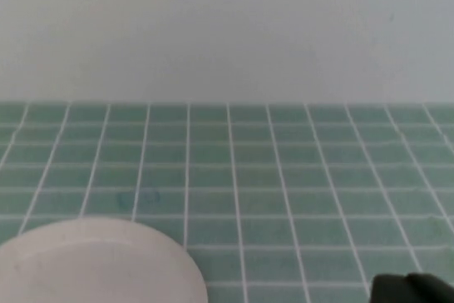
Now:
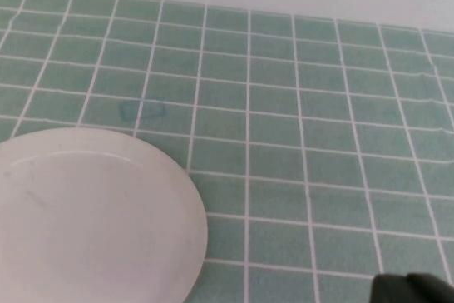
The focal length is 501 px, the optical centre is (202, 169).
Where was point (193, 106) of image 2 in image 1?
[185, 189]
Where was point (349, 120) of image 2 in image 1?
[329, 187]
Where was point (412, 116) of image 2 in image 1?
[386, 179]
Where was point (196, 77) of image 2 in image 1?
[185, 165]
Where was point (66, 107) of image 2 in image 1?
[68, 203]
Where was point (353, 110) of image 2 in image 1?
[332, 179]
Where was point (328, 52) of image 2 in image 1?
[303, 131]
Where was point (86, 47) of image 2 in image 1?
[84, 150]
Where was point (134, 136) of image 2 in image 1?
[132, 221]
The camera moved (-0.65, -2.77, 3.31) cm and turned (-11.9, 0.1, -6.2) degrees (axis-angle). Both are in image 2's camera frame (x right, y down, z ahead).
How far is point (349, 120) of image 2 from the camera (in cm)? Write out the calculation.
Match in image 1: (329, 187)
Lens distortion: small
Without the rotation = (329, 187) rotated by (11.9, -0.1, 6.2) degrees = (332, 96)
Disparity in y = 96 - 120 = -24 px
Pixels from centre = 96 - 169 = -73 px
Depth = (focal length · move down - pixels from centre · move ahead) / disparity = (501 · (-2.77) - (-73) · 3.31) / (-24) = (-1387.77 - (-241.63)) / (-24) = -1146.14 / (-24) = 47.8 cm
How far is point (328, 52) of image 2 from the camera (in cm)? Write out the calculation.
Match in image 1: (303, 131)
Lens distortion: small
Without the rotation = (303, 131) rotated by (11.9, -0.1, 6.2) degrees = (315, 35)
Disparity in y = 35 - 52 = -17 px
Pixels from centre = 35 - 169 = -134 px
Depth = (focal length · move down - pixels from centre · move ahead) / disparity = (501 · (-2.77) - (-134) · 3.31) / (-17) = (-1387.77 - (-443.54)) / (-17) = -944.23 / (-17) = 55.5 cm
